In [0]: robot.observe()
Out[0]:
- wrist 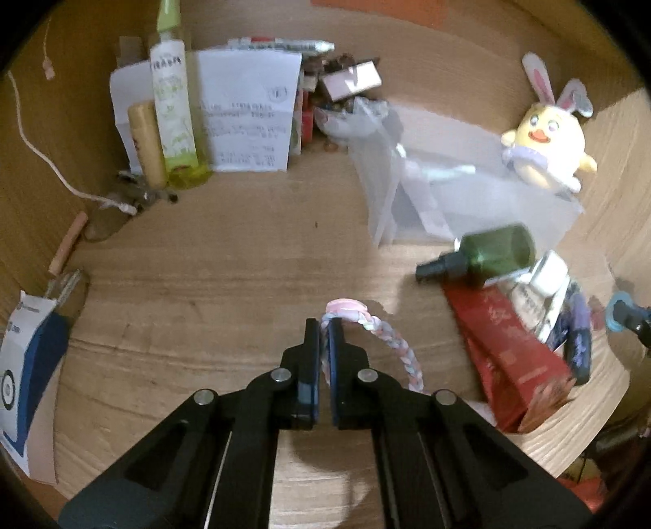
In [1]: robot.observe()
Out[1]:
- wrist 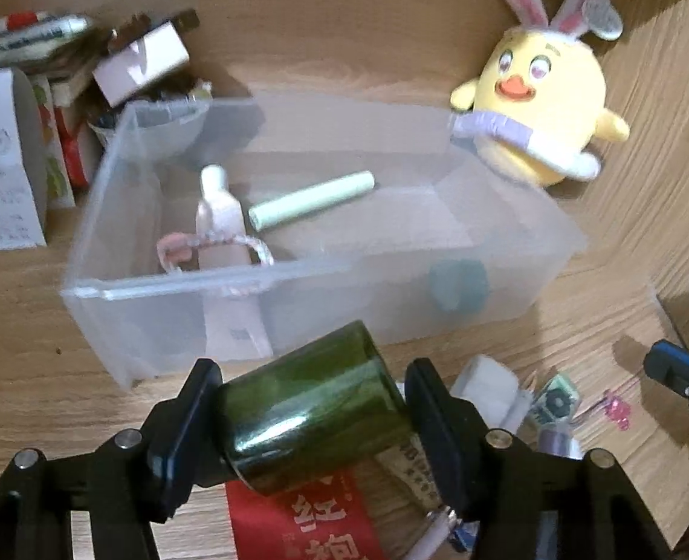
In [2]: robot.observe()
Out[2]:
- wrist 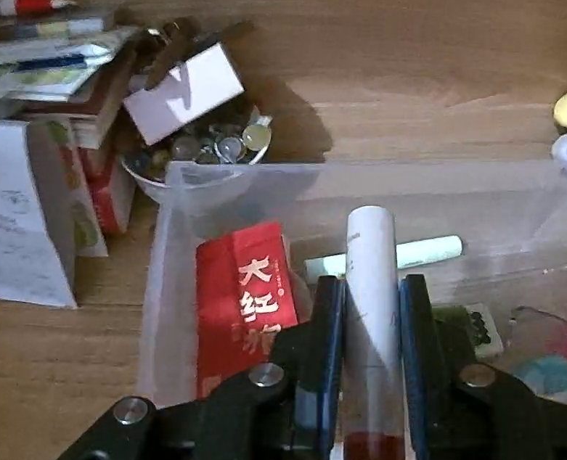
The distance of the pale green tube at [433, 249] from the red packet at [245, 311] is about 0.130 meters.
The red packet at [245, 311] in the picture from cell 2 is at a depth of 0.229 meters.
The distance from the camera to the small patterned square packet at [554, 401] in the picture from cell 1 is 0.181 meters.
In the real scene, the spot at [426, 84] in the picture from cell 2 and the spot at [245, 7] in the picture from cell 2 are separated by 0.166 meters, point to point.
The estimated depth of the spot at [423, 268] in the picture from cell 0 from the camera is 0.165 meters.
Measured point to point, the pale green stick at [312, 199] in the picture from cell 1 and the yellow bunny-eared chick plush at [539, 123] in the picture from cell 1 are 0.229 meters apart.
